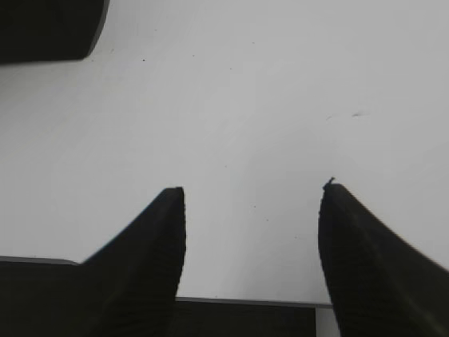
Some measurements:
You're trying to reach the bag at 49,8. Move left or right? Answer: left
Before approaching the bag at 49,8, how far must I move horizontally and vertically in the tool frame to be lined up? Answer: 19.1 centimeters to the left, then 2.8 centimeters up.
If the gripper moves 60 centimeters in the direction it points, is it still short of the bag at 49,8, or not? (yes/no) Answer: No.
